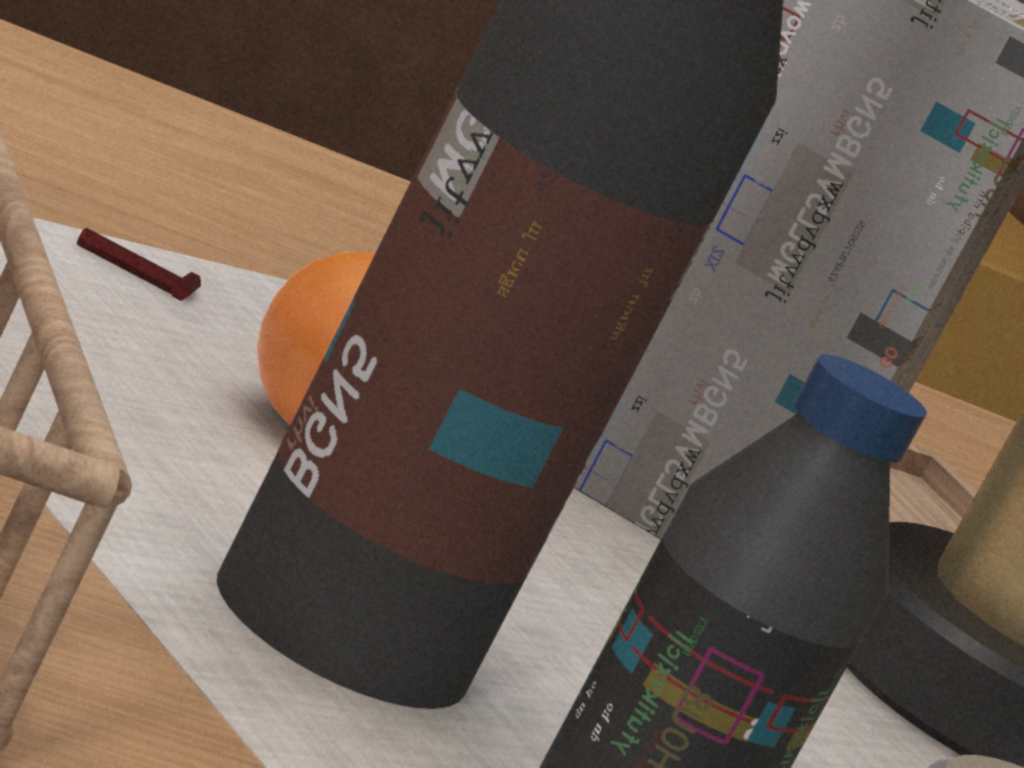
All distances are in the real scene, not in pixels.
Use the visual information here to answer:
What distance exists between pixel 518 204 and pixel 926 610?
288 millimetres

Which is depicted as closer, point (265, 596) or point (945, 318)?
point (265, 596)

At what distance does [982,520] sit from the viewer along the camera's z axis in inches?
44.38

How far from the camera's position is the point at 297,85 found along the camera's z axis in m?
3.761

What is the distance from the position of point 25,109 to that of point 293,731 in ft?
1.531

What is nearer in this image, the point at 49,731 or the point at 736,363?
the point at 49,731

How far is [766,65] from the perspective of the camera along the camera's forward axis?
2.892 feet

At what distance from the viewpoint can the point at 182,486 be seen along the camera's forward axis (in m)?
0.991

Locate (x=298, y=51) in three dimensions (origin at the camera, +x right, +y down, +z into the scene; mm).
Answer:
(-233, -363, 3756)

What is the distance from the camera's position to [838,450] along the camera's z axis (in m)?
0.835

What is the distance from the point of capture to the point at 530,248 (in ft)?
2.872

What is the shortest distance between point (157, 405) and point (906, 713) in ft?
0.855

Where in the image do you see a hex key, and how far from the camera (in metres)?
(139, 265), 1.150 metres

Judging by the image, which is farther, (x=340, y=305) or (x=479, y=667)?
(x=340, y=305)

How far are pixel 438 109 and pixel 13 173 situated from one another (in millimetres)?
2806

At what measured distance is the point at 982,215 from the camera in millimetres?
1112

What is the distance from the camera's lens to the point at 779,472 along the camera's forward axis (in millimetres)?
836

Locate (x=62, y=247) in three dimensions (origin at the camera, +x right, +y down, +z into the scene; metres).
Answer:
(-0.149, -0.045, 1.143)
